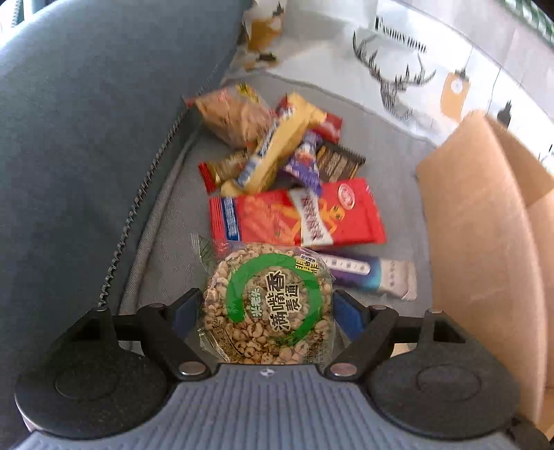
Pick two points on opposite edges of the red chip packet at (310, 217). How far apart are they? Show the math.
Real size: about 14.2 cm
Opposite edges: (211, 230), (377, 209)
Size in pixels = sqrt((377 - 211)^2 + (230 - 209)^2) = 167 px
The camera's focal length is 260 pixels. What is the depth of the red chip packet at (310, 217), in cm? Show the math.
Depth = focal length * real size / size in pixels = 260 * 14.2 / 167 = 22.1 cm
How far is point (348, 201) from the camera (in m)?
0.211
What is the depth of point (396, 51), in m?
0.358
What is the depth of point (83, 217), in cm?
11.1
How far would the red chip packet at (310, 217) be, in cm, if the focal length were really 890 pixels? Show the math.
Depth = focal length * real size / size in pixels = 890 * 14.2 / 167 = 75.7 cm
